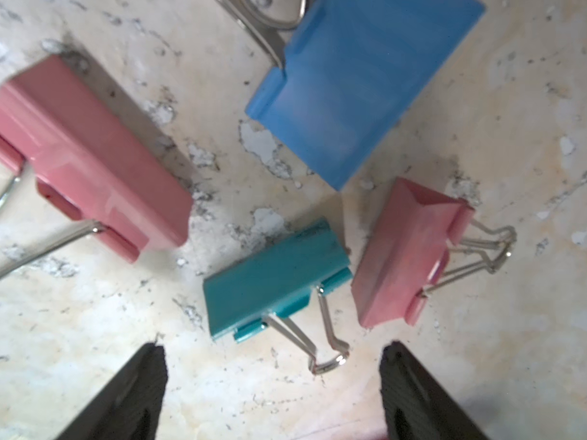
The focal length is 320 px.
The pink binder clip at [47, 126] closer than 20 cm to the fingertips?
Yes.
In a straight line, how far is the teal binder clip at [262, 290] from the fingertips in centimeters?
1.9
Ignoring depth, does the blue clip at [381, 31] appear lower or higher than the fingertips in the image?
Higher.
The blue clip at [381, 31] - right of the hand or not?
Yes.
